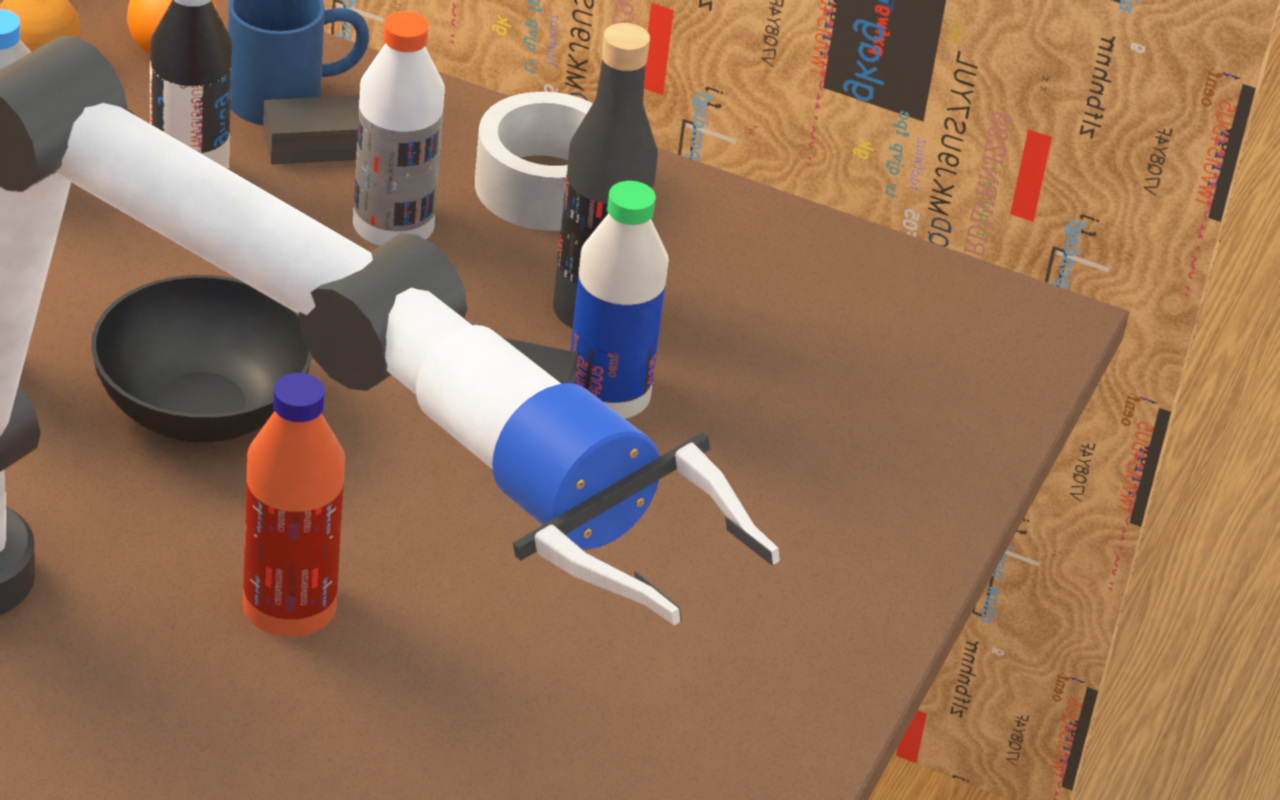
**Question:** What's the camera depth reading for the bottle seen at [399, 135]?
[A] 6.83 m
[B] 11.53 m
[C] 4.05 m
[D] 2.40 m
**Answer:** [D] 2.40 m

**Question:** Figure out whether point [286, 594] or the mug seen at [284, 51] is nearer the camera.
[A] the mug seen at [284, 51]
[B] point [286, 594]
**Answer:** [B] point [286, 594]

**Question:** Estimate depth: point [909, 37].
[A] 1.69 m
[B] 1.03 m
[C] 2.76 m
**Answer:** [C] 2.76 m

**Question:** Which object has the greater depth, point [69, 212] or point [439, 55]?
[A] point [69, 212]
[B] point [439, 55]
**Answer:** [B] point [439, 55]

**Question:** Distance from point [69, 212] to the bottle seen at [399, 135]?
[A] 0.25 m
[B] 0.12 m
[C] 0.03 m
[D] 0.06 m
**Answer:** [A] 0.25 m

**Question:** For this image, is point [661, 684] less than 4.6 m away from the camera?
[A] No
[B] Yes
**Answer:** [B] Yes

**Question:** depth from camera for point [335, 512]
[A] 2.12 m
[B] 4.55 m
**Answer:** [A] 2.12 m

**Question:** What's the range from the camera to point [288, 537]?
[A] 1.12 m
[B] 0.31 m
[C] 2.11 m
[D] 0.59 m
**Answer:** [C] 2.11 m

